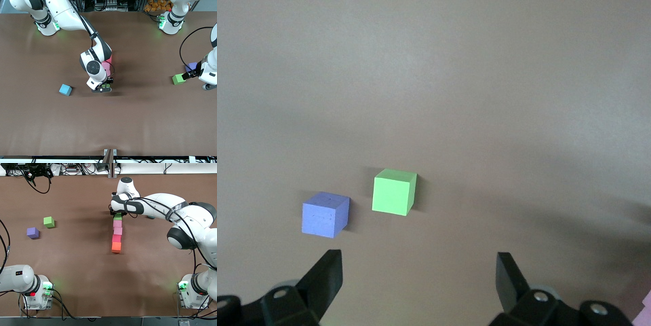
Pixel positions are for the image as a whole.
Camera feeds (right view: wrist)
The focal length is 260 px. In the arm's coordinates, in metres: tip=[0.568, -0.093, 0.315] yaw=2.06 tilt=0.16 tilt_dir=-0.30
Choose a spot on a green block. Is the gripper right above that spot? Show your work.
Green block: pixel (394, 193)
Going straight down, the gripper lands at: (450, 164)
Gap right in the image ~ -0.090 m
Gap up in the image ~ -0.037 m
Image right, in the arm's axes = (cos(yaw), sin(yaw)) = (cos(2.06), sin(2.06)) = (-0.470, 0.883)
Image up, in the arm's axes = (-sin(yaw), cos(yaw)) = (-0.883, -0.470)
Move = gap right * image right + gap up * image up = -0.090 * (-0.470, 0.883) + (-0.037) * (-0.883, -0.470) = (0.075, -0.062) m
Target = tip + move = (0.568, -0.093) + (0.075, -0.062) = (0.643, -0.155) m
Distance to move = sqrt(0.075**2 + (-0.062)**2) = 0.097 m
Lined up (within 0.02 m)? 0.097 >= 0.02, so no
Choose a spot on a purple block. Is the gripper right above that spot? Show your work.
Purple block: pixel (324, 215)
Going straight down, the gripper lands at: (450, 164)
Gap right in the image ~ -0.221 m
Gap up in the image ~ -0.082 m
Image right, in the arm's axes = (cos(yaw), sin(yaw)) = (cos(2.06), sin(2.06)) = (-0.470, 0.883)
Image up, in the arm's axes = (-sin(yaw), cos(yaw)) = (-0.883, -0.470)
Move = gap right * image right + gap up * image up = -0.221 * (-0.470, 0.883) + (-0.082) * (-0.883, -0.470) = (0.176, -0.157) m
Target = tip + move = (0.568, -0.093) + (0.176, -0.157) = (0.744, -0.250) m
Distance to move = sqrt(0.176**2 + (-0.157)**2) = 0.236 m
Lined up (within 0.02 m)? 0.236 >= 0.02, so no
